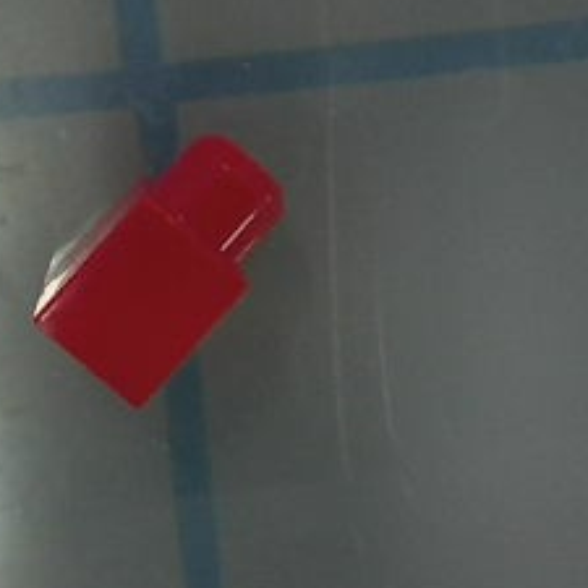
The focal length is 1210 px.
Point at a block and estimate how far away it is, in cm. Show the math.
Position in the image: (158, 278)
Opposite edges: (75, 359), (256, 160)
Span in the image = √((256 − 75)² + (359 − 160)²) = 269 px
Actual span ≈ 5.9 cm
Distance = focal length × actual span ÷ span in the image = 1210 × 5.9 ÷ 269 = 26.5 cm
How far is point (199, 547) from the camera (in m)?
0.304
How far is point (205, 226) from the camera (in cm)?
26.2
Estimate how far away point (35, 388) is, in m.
0.298
